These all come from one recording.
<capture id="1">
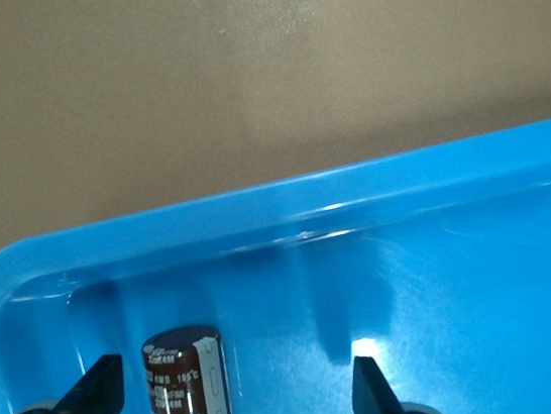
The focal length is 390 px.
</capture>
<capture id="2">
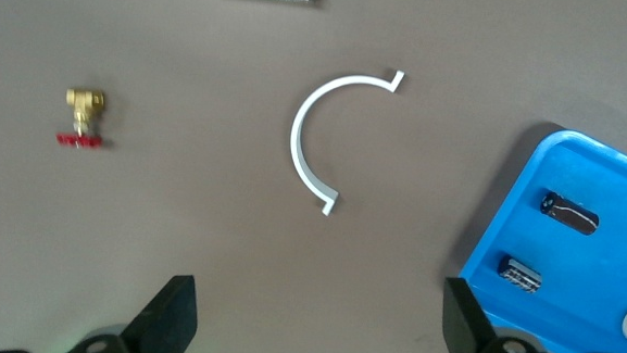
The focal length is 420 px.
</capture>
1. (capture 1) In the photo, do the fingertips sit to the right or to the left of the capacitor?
right
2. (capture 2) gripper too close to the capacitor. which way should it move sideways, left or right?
left
